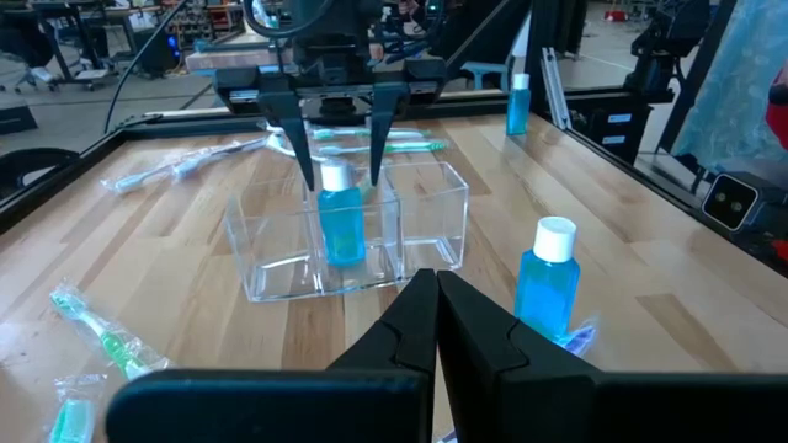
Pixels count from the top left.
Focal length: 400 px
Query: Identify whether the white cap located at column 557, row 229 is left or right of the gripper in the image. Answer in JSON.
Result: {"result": "right"}
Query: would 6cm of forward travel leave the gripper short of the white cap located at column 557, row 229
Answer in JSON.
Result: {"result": true}
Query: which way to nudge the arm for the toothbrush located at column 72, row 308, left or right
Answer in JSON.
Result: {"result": "left"}
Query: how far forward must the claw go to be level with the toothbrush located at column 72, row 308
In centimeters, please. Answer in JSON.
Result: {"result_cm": 20.1}
